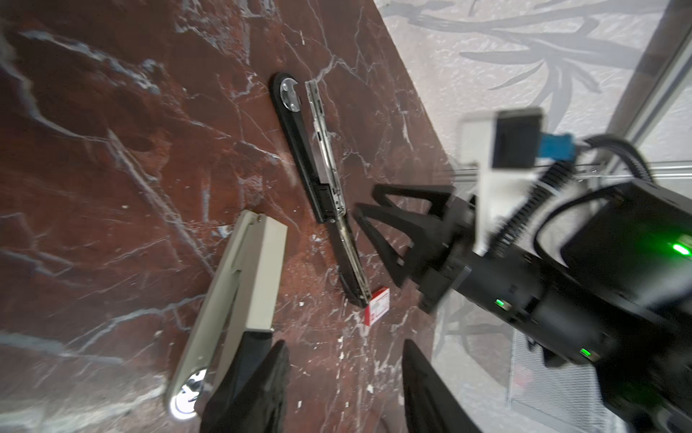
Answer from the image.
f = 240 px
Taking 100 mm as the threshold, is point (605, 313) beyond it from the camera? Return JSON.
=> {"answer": true}
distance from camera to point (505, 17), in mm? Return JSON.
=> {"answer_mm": 384}
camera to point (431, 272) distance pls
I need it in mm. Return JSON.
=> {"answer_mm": 180}
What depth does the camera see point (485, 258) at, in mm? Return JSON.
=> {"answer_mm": 185}
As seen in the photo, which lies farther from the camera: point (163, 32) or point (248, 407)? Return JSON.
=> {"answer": "point (163, 32)"}
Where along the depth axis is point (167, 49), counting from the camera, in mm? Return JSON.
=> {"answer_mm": 164}
